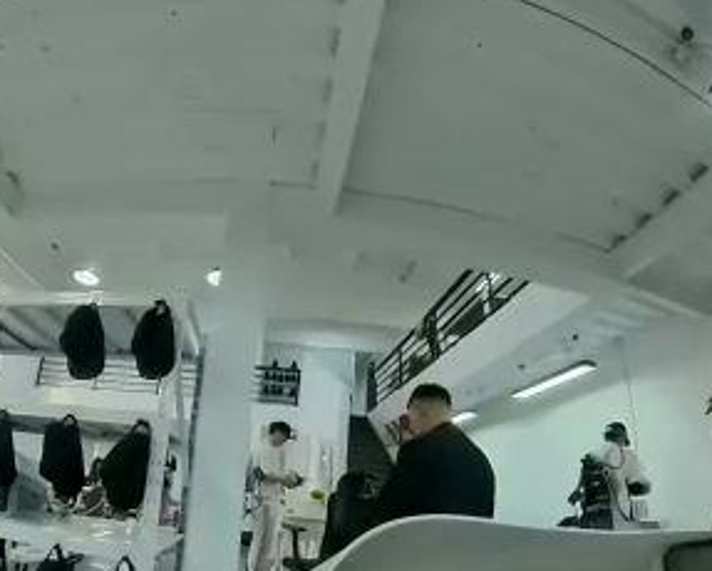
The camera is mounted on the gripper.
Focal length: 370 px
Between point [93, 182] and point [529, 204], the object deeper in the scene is point [529, 204].
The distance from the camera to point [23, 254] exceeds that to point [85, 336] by 11.8 ft.
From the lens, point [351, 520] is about 7.2 ft away.
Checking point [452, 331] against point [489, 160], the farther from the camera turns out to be point [452, 331].
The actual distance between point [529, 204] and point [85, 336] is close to 7.8 ft.
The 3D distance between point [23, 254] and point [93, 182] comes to 14.5 ft.
